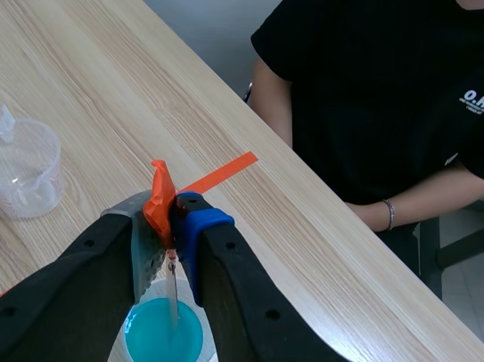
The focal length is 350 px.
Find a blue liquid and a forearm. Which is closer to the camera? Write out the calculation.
Blue liquid: pixel (164, 353), depth ≈ 36.0 cm
Forearm: pixel (271, 102), depth ≈ 69.8 cm
Depths: 36.0 < 69.8
Closer to the camera: blue liquid
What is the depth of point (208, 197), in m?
0.48
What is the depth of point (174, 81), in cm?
58.2
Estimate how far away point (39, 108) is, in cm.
50.1
